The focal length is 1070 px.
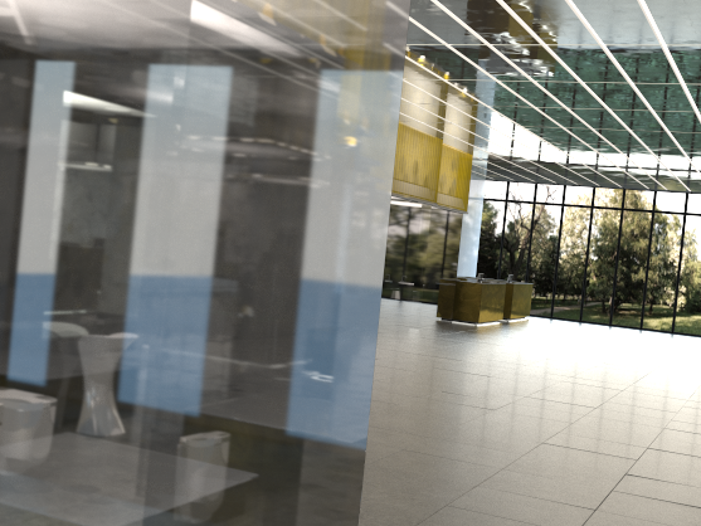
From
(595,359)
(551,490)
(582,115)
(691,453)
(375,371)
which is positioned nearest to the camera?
(551,490)

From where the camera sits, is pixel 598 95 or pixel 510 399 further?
pixel 598 95

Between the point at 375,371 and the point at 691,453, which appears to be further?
the point at 375,371

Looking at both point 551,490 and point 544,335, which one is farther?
point 544,335

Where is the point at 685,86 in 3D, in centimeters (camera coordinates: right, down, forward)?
(611, -328, 2112)

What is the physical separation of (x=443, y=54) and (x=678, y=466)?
809 cm

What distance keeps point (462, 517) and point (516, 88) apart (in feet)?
45.0

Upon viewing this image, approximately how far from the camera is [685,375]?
28378 millimetres

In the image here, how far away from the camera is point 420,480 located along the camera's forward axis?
1185 centimetres

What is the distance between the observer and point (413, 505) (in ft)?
34.9

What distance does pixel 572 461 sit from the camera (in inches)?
560

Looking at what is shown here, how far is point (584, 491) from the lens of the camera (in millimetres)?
12408

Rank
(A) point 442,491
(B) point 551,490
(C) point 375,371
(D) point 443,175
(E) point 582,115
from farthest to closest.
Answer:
(D) point 443,175 > (E) point 582,115 > (C) point 375,371 > (B) point 551,490 > (A) point 442,491

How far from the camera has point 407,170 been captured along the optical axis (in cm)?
3102

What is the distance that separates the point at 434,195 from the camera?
3378 cm

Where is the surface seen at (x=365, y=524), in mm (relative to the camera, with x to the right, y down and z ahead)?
(121, 2307, 9681)

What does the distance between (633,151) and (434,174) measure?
5.63 metres

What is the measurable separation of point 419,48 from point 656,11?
475 centimetres

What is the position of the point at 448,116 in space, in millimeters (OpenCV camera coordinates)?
(2473, -3724, 28004)

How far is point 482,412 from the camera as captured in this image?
694 inches

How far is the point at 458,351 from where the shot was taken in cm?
2789

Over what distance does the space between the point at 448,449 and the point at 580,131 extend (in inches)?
663

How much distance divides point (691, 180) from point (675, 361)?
1098 centimetres
